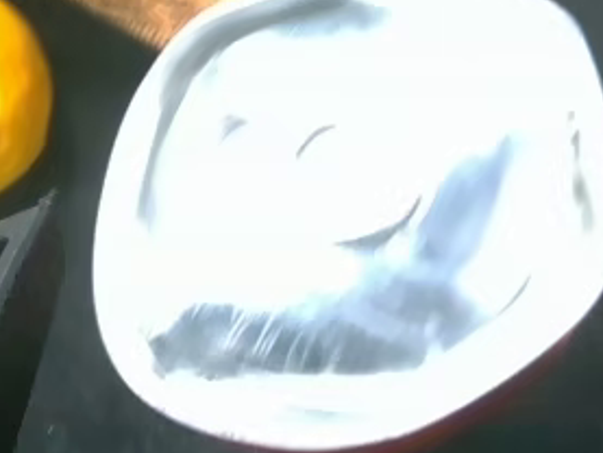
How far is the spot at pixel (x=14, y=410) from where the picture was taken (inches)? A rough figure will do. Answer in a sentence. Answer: The range from the camera to the spot at pixel (x=14, y=410) is 4 in.
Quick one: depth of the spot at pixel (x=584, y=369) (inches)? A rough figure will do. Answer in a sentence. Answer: Along the camera's viewing axis, the spot at pixel (x=584, y=369) is 8 in out.
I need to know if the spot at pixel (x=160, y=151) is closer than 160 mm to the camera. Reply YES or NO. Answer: YES.
